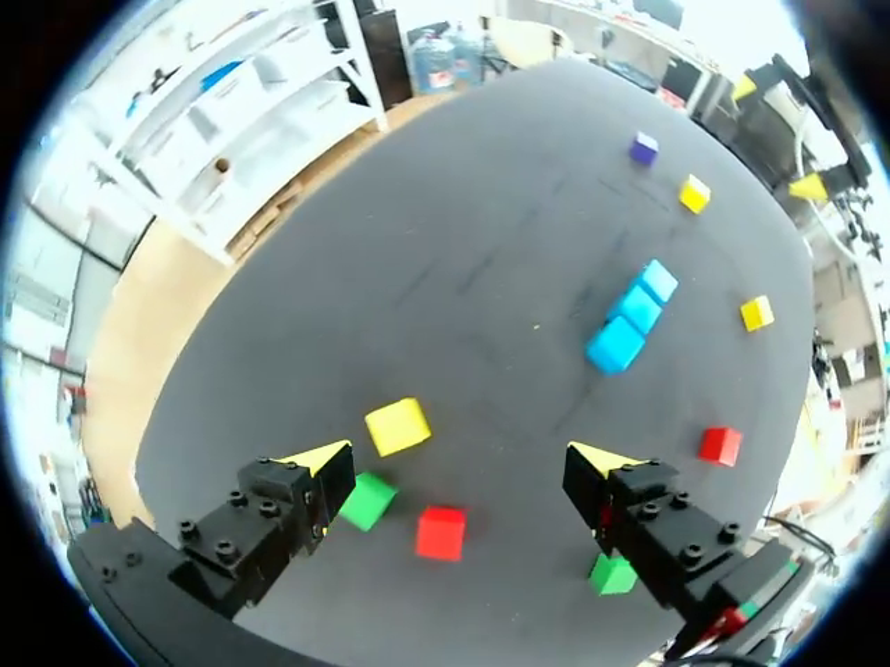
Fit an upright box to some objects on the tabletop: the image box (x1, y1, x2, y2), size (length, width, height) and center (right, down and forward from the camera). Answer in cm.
- red cube: [416, 507, 466, 561], [3.5, 3.1, 2.9], [-0.4, 14.2, 17.4] cm
- yellow cube: [366, 397, 431, 457], [3.7, 3.1, 2.9], [-3.2, 6.5, 19.8] cm
- blue cube: [587, 315, 645, 375], [3.6, 3.4, 2.9], [12.8, 1.0, 19.9] cm

